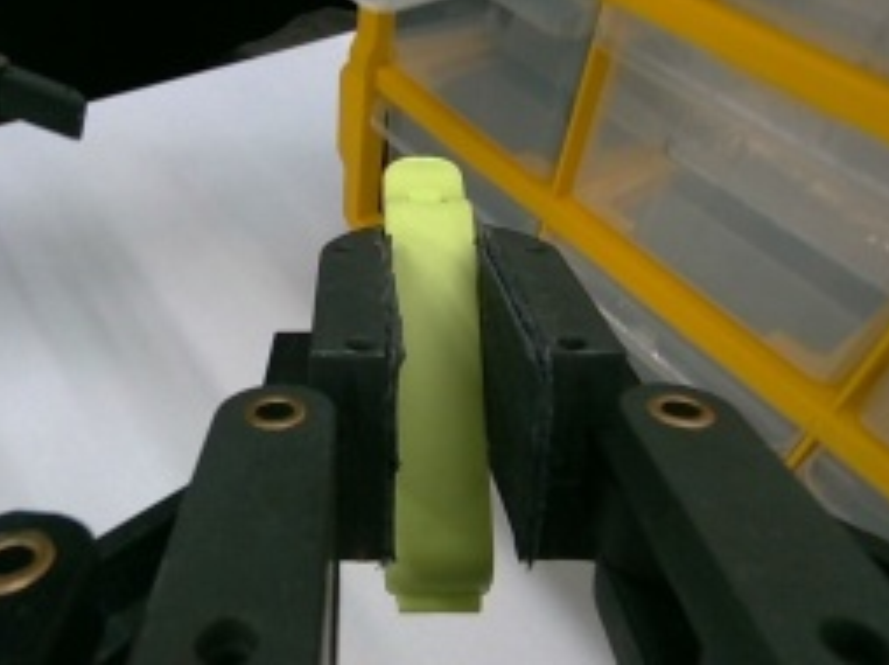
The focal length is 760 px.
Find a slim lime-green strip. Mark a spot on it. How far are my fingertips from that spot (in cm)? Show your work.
Where the fingertips would meet: pixel (429, 288), depth ≈ 11.2 cm
Slim lime-green strip: pixel (435, 386), depth ≈ 8.8 cm
Ahead = object depth − fingertip depth = 8.8 − 11.2 = -2.4 cm
Right of the fingertips ≈ -0.1 cm
Down from the fingertips ≈ 1.0 cm
Total distance = √(ahead² + right² + down²) = √((-2.4)² + (-0.1)² + 1.0²) = 2.6 cm
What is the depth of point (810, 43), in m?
0.20
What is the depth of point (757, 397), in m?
0.25
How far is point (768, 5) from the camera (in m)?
0.21
